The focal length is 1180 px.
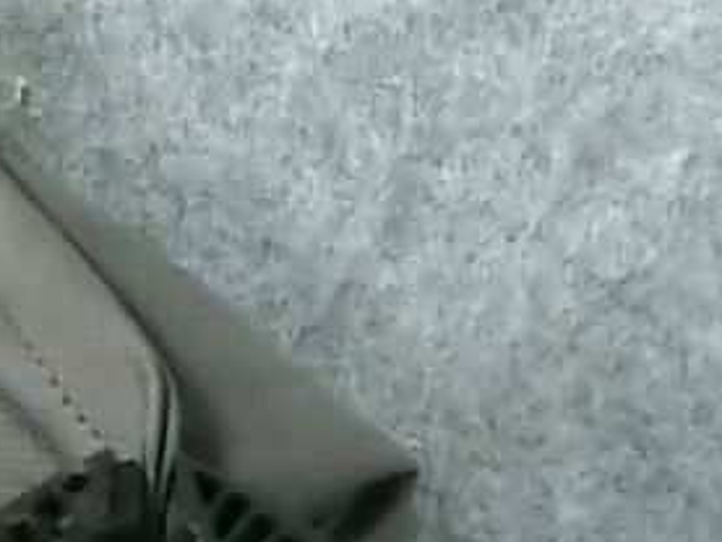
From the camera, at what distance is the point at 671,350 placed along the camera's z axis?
16.3 cm

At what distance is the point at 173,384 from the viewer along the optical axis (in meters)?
0.137

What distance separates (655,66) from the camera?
6.64 inches

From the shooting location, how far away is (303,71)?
0.172 metres

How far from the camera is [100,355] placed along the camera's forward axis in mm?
135

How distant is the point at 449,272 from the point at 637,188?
2.7 cm

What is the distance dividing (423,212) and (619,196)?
2.6cm

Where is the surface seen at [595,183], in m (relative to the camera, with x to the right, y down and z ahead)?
(0.032, -0.012, 0.167)

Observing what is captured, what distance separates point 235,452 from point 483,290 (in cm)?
4.5

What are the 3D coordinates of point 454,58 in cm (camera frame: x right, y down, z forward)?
(1.3, -3.0, 17.1)

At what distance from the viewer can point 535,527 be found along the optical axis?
0.529 ft

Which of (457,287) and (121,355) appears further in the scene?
(457,287)

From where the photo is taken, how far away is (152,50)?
174mm

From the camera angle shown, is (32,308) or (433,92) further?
(433,92)

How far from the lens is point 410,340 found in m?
0.166

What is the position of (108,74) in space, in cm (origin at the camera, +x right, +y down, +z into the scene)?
(-3.7, -2.9, 17.4)

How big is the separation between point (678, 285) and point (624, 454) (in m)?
0.024

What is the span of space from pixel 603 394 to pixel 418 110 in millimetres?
47

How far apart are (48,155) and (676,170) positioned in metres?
0.089

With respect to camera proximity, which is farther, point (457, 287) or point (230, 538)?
point (457, 287)

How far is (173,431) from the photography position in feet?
0.439
